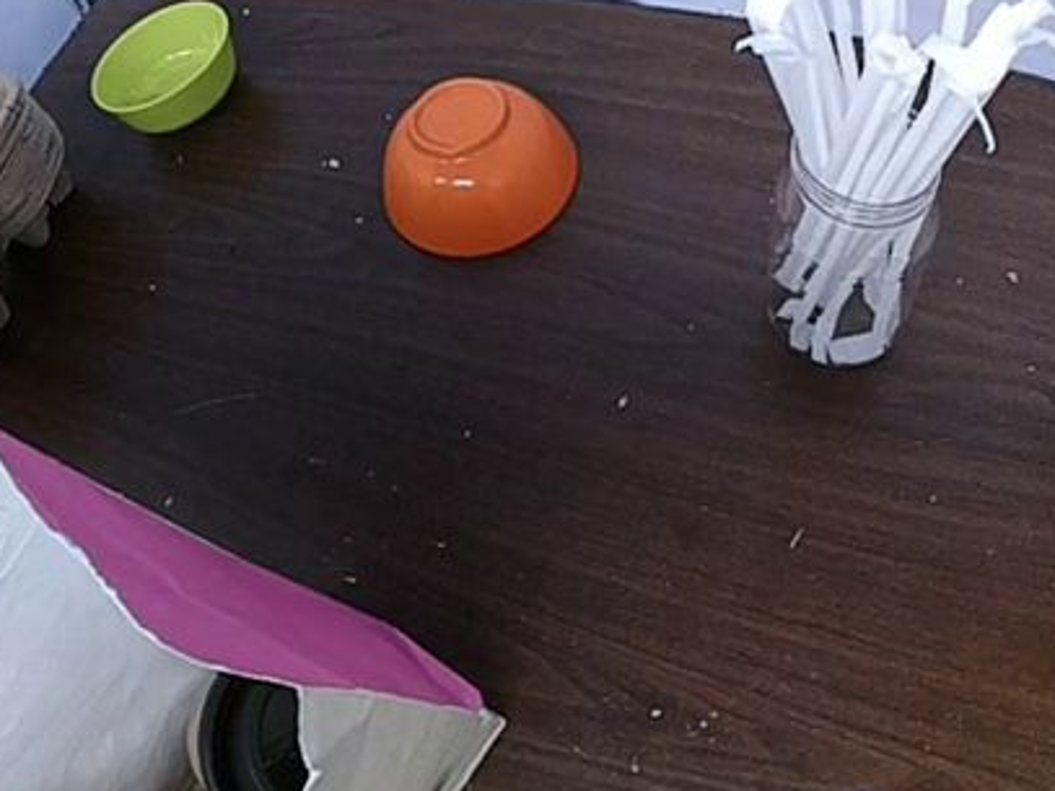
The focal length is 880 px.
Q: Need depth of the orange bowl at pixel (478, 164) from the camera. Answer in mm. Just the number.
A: 460
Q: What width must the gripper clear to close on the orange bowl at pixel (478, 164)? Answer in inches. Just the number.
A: 4.3
